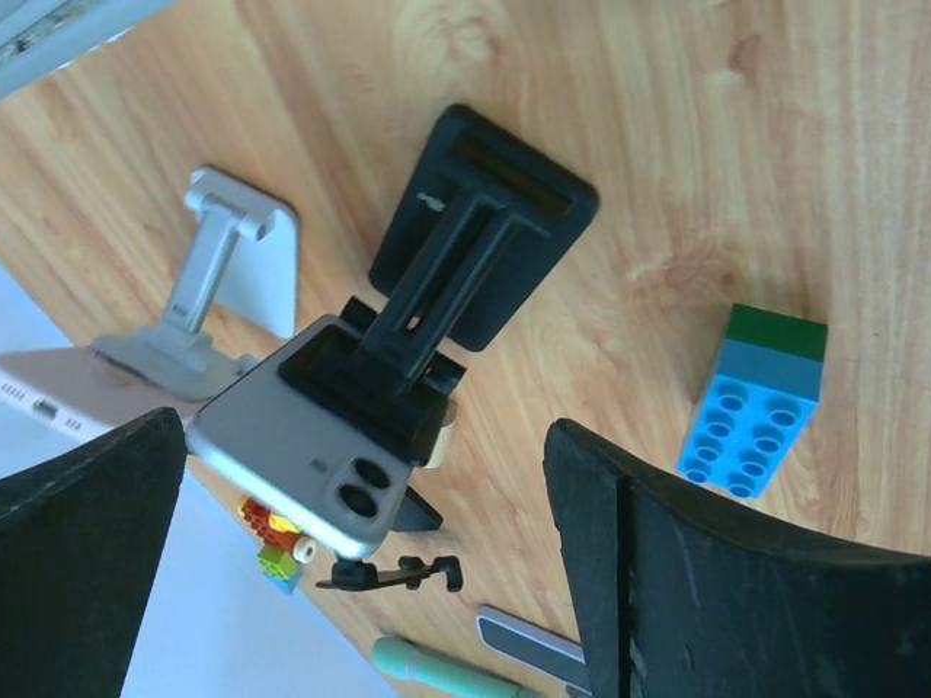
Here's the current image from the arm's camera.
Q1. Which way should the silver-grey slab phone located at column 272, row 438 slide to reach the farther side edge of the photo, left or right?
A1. right

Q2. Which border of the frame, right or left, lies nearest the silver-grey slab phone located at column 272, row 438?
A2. left

